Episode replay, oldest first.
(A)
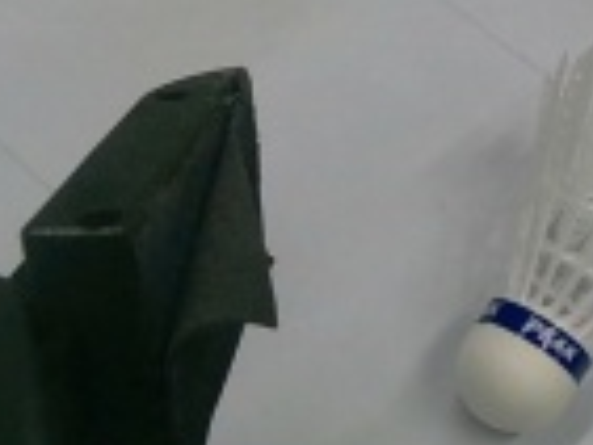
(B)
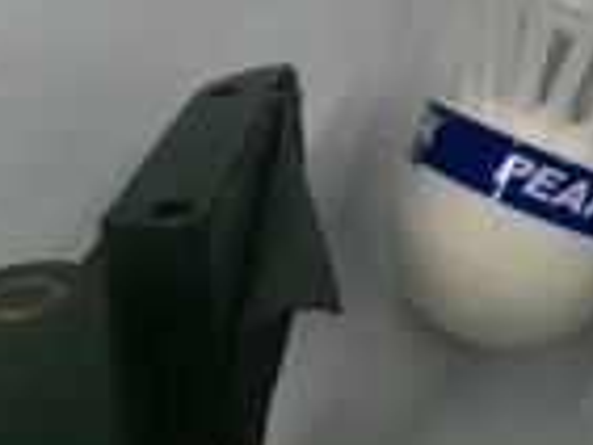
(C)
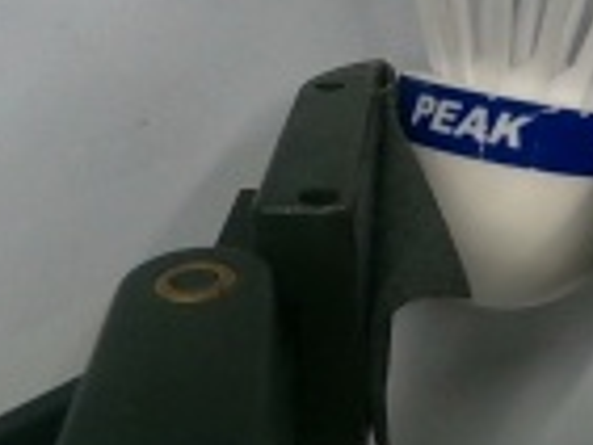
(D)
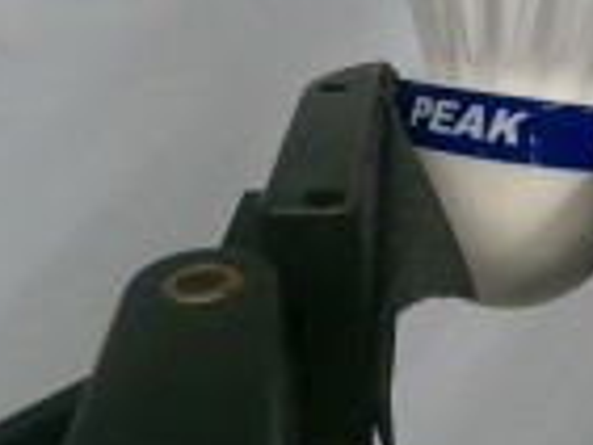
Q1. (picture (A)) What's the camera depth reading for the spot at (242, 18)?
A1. 25.7 cm.

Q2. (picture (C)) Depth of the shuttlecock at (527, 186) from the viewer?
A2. 7.6 cm.

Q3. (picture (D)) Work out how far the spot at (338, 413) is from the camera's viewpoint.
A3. 8.7 cm.

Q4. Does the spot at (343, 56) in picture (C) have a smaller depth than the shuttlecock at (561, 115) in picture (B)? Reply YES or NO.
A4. NO.

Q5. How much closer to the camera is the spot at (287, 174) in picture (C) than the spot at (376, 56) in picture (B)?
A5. 3.6 cm.

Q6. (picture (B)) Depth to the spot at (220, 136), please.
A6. 8.2 cm.

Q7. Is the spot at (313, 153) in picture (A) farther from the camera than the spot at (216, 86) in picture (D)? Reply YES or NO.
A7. YES.

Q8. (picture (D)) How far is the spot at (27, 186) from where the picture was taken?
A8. 18.1 cm.

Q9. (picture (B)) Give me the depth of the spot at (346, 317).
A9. 11.0 cm.

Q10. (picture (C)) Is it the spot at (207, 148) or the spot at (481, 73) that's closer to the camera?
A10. The spot at (481, 73).

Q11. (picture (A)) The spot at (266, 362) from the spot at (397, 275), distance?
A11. 3.7 cm.

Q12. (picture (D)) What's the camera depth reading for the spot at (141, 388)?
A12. 6.8 cm.

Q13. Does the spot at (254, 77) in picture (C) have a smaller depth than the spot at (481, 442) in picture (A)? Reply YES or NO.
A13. YES.

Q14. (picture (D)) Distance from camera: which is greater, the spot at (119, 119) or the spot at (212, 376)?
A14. The spot at (119, 119).

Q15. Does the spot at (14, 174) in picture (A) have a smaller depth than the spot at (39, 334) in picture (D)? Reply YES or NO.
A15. NO.

